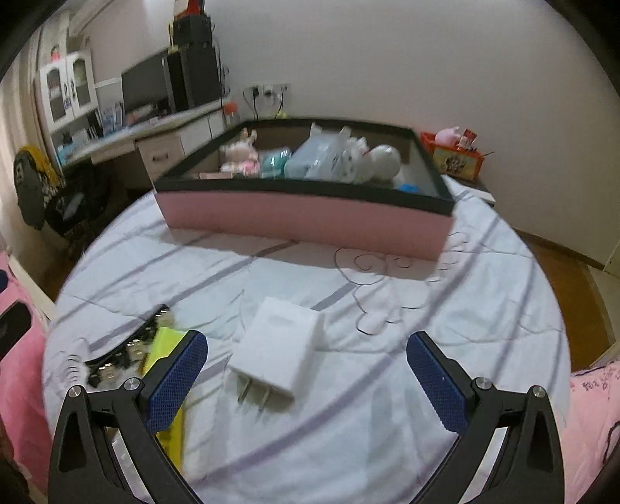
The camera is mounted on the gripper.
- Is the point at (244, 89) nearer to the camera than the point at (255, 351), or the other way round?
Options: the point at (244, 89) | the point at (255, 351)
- the point at (255, 351)
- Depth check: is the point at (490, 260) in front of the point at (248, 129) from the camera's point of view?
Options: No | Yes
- Yes
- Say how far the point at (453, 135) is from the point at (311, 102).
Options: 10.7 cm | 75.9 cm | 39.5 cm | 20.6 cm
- 75.9 cm
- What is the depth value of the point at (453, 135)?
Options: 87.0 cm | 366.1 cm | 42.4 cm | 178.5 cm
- 87.0 cm
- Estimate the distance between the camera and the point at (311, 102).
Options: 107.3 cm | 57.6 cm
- 107.3 cm
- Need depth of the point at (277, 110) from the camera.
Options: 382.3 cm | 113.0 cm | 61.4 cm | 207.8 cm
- 113.0 cm
